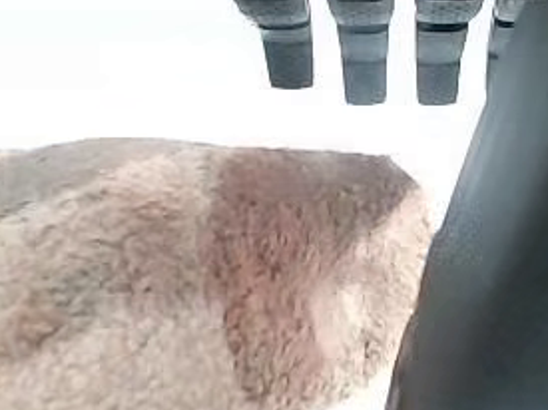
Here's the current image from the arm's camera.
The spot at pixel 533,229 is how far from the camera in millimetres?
60
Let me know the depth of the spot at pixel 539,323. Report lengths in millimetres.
66
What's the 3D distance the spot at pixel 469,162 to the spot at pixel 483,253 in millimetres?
12
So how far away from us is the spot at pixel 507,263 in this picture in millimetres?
65
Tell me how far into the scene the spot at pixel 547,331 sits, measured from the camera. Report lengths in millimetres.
66
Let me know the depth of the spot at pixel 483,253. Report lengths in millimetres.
68
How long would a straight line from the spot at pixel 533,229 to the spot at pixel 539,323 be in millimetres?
12
